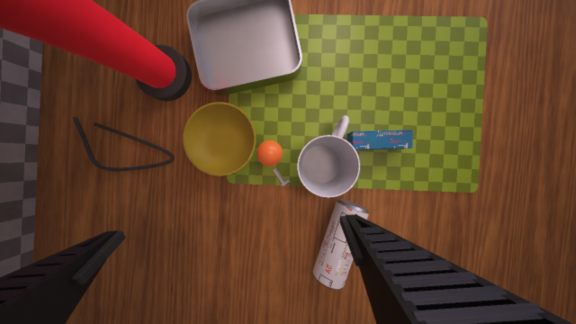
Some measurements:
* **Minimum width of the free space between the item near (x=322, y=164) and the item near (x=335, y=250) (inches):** 1.1 inches
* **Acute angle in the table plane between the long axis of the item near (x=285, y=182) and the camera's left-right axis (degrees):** 55 degrees
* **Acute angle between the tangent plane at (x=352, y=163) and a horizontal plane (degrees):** 86 degrees
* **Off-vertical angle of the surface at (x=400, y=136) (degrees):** 90 degrees
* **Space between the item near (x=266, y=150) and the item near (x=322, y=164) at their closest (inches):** 1.2 inches
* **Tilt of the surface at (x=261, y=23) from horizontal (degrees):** 0 degrees
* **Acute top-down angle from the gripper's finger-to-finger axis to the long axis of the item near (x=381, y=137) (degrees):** 3 degrees
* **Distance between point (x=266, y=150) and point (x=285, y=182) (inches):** 2.8 inches
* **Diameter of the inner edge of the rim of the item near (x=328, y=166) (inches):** 3.2 inches
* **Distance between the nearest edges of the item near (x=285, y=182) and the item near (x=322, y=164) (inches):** 1.0 inches
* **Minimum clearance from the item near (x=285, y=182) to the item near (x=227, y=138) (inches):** 1.8 inches
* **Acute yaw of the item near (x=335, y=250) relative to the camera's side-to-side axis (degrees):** 72 degrees
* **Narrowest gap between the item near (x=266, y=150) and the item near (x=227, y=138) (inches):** 0.2 inches
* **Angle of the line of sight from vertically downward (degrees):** 2 degrees
